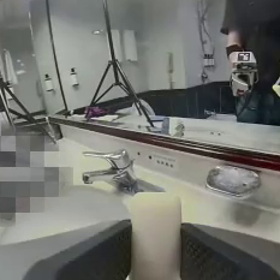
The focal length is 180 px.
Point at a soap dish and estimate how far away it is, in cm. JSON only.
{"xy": [232, 179], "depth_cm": 35.1}
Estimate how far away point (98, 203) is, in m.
0.464
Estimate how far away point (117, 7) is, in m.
1.820
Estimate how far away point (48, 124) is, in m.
1.057
